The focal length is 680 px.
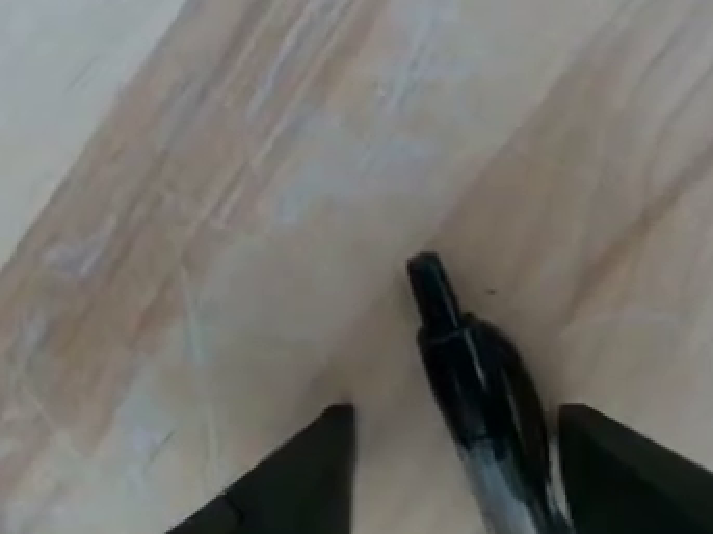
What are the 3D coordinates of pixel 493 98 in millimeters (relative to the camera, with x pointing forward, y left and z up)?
(85, -17, 21)

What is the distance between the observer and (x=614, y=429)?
0.09m

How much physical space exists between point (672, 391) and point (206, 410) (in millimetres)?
67

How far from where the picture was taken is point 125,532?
101 mm

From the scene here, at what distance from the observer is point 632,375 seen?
0.09 metres

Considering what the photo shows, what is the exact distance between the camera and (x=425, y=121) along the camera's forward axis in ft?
0.28

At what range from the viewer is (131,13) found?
83mm

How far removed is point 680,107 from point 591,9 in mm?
17

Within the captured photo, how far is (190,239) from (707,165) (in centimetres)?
6.8

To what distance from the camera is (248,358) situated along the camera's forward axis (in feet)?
0.31

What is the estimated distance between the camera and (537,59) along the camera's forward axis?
0.08 m

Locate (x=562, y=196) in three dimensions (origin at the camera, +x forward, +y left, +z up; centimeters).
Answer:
(8.8, -2.7, 0.9)

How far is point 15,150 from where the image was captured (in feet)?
0.28

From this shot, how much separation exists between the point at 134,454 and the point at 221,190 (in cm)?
4.1

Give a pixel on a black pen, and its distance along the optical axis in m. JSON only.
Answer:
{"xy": [487, 418], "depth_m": 0.092}
